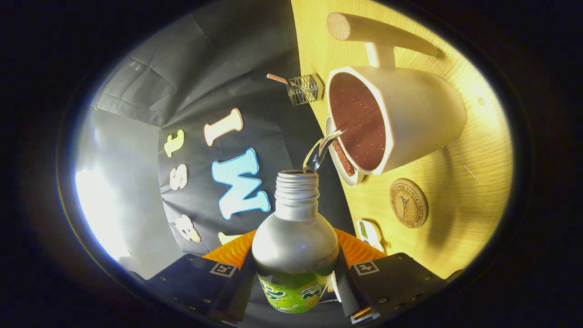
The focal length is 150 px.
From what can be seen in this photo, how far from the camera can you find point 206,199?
72.2cm

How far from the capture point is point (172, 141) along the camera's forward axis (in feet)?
2.725

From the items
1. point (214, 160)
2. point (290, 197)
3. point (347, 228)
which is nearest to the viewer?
point (290, 197)

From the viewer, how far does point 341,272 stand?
0.236 ft

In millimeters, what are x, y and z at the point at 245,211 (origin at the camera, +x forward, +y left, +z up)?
(676, 248, -234)

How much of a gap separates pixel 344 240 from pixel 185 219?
1064 mm

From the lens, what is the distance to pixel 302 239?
0.083m

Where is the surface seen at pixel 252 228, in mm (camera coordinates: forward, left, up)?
(664, 219, -335)

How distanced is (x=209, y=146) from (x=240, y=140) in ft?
0.704

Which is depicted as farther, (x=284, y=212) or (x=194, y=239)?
(x=194, y=239)

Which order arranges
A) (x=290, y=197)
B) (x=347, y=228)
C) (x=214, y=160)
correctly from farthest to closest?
(x=214, y=160) > (x=347, y=228) > (x=290, y=197)

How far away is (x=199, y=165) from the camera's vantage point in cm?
75.1

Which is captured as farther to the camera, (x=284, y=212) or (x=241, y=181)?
(x=241, y=181)

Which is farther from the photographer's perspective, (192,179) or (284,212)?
(192,179)

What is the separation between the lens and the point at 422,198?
0.431 feet

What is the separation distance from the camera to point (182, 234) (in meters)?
0.751

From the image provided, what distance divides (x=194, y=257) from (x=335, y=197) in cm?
61.2

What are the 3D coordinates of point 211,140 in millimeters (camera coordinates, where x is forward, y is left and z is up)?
(752, 495, 199)

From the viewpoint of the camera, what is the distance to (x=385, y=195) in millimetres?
236

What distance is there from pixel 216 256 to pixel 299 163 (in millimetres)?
594

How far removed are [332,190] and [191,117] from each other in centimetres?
106.5

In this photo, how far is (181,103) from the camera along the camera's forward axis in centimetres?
73.2

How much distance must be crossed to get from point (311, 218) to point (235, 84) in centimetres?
98.2
